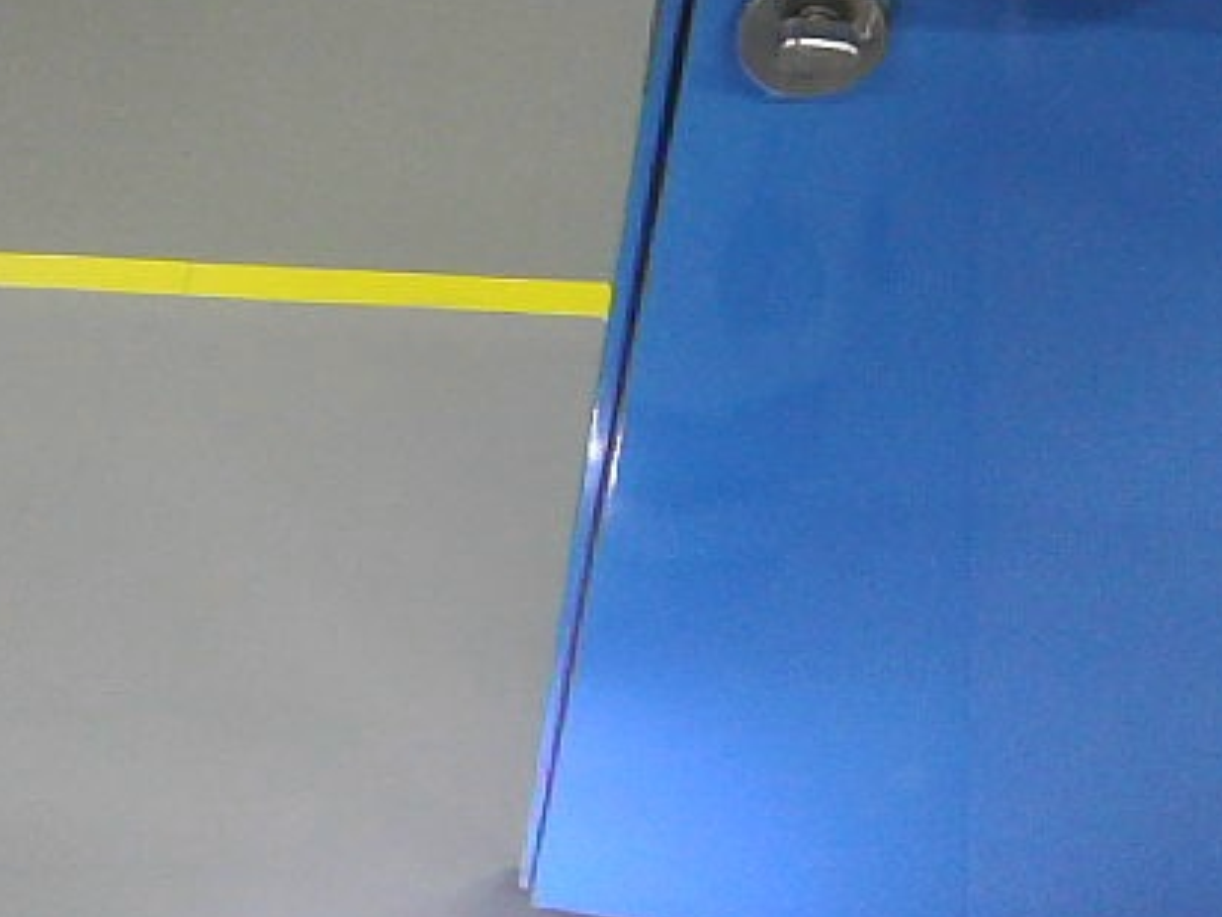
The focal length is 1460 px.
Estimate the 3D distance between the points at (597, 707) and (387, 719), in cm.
46.8
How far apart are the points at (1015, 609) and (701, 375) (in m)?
0.26
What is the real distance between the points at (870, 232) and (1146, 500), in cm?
23.0
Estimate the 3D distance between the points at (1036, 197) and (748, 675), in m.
0.40
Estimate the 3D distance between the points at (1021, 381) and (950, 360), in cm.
3.6
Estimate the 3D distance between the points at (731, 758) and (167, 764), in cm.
59.0
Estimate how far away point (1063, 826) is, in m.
0.98
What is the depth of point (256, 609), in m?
1.47
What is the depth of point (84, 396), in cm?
165.0
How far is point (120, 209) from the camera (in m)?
1.83
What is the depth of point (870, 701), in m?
0.91
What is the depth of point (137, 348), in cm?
169.3
